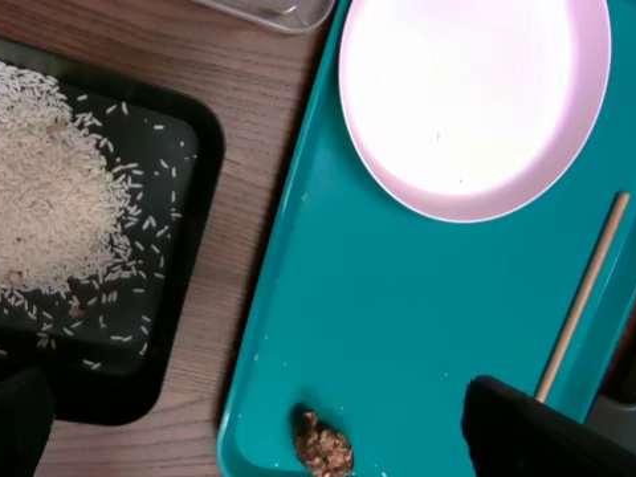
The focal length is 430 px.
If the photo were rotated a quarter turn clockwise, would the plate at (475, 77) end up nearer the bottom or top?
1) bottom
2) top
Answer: 1
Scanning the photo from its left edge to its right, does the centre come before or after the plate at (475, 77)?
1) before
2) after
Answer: 1
